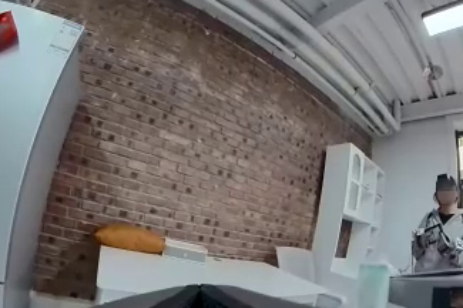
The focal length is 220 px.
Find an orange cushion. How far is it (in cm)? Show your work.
Location: (127, 237)
Edges: (96, 231), (163, 243)
Span in the image = sqrt((163 - 96)^2 + (243 - 231)^2) = 68 px
Real span ≈ 35.4 cm
Distance = focal length * real span / span in the image = 220 * 35.4 / 68 = 114.5 cm
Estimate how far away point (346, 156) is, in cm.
183.6
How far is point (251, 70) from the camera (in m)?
1.692
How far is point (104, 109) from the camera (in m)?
1.174
